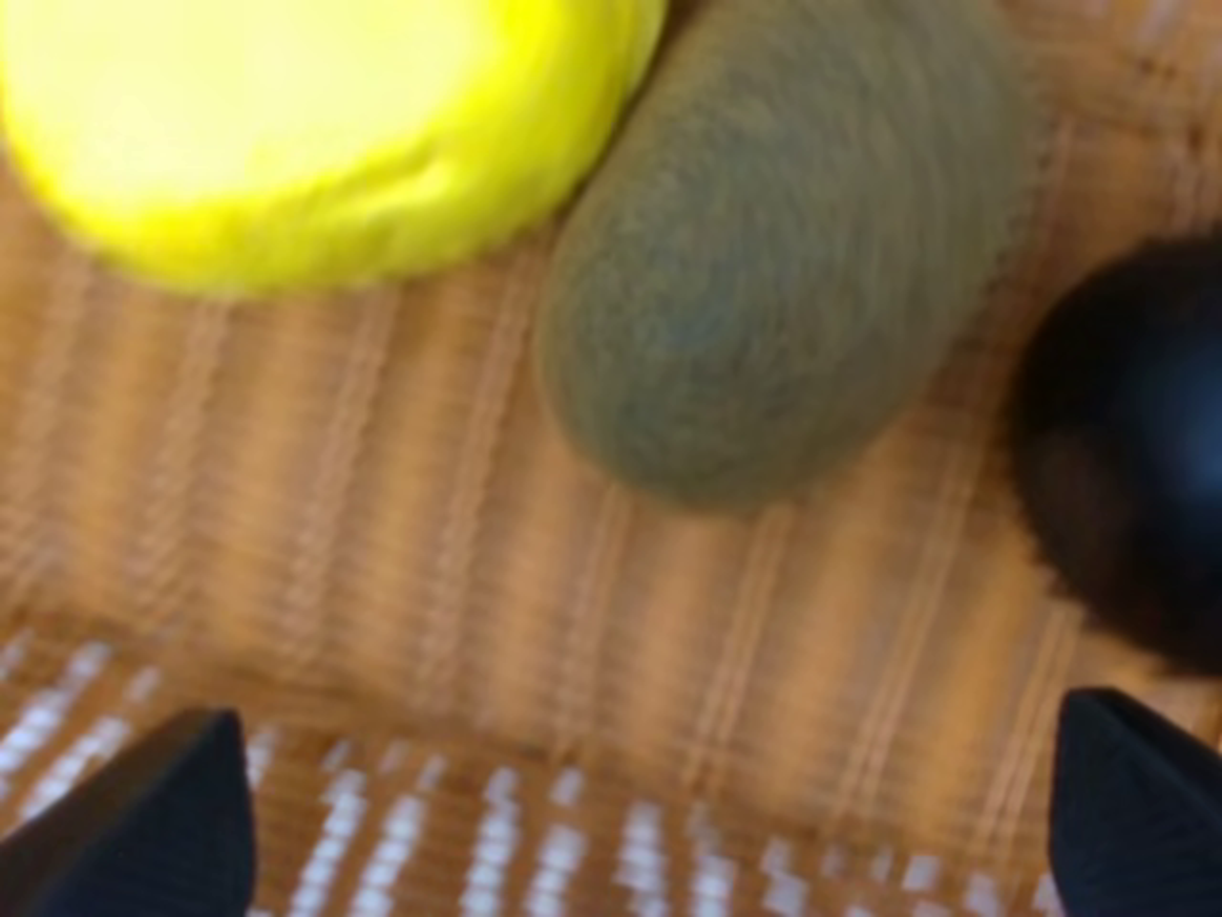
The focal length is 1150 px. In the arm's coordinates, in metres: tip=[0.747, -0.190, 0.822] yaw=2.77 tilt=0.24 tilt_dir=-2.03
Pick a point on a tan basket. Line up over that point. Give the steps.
Tan basket: at (184, 574)
Spot straight below the gripper: (620, 561)
Offset right in the image ≈ -0.080 m
Offset up in the image ≈ -0.003 m
Image right, in the arm's axes = (cos(yaw), sin(yaw)) = (cos(2.77), sin(2.77)) = (-0.932, 0.363)
Image up, in the arm's axes = (-sin(yaw), cos(yaw)) = (-0.363, -0.932)
Move = offset right × image right + offset up × image up = -0.080 × (-0.932, 0.363) + (-0.003) × (-0.363, -0.932) = (0.076, -0.026) m
New position = tip + move = (0.747, -0.190) + (0.076, -0.026) = (0.823, -0.216) m
Distance to move = √(0.076² + (-0.026)²) = 0.080 m
Lined up to begin with (within 0.02 m)? 0.080 ≥ 0.02, so no
